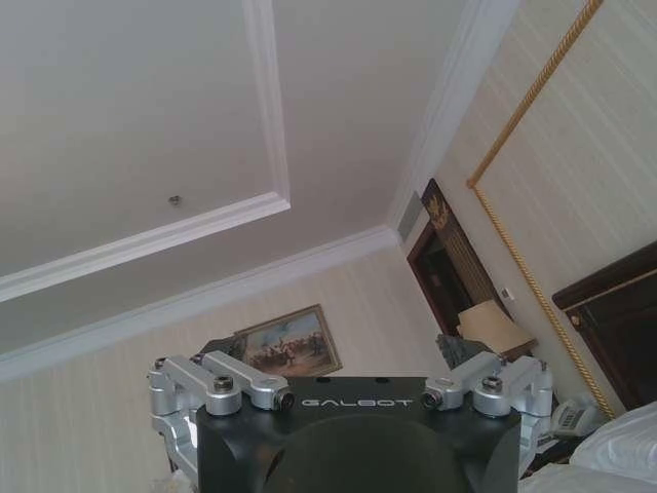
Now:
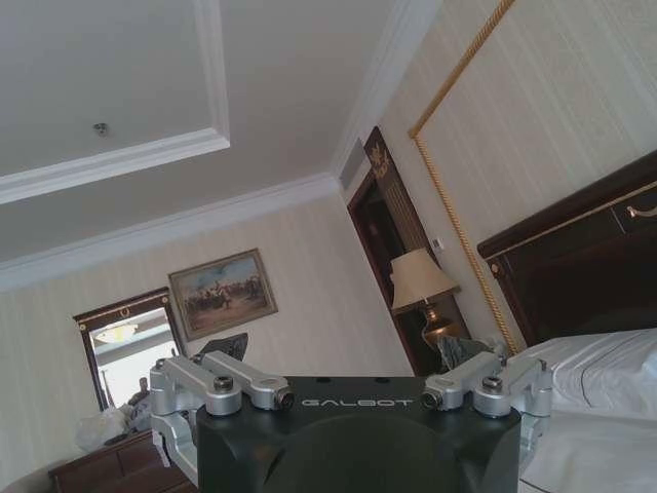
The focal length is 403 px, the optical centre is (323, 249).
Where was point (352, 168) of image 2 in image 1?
[410, 220]
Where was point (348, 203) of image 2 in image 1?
[407, 255]
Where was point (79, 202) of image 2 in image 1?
[155, 267]
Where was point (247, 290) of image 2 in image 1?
[311, 346]
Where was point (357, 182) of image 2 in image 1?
[416, 233]
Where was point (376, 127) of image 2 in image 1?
[432, 179]
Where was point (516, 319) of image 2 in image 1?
[608, 377]
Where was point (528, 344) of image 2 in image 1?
[626, 407]
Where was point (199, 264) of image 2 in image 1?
[263, 321]
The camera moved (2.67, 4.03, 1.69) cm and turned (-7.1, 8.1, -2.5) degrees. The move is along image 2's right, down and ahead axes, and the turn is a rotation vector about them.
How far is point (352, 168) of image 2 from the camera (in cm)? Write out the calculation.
Same point in image 1: (410, 220)
Lens distortion: small
Corrected for the turn = (410, 220) rotated by (7.1, -8.1, 2.5) degrees = (355, 173)
Parallax in y = 173 - 168 = 5 px, too small to triangulate
Depth ≈ 355.7 cm
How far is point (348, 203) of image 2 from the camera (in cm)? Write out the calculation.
Same point in image 1: (407, 255)
Lens distortion: small
Corrected for the turn = (407, 255) rotated by (7.1, -8.1, 2.5) degrees = (350, 208)
Parallax in y = 208 - 203 = 5 px, too small to triangulate
Depth ≈ 394.0 cm
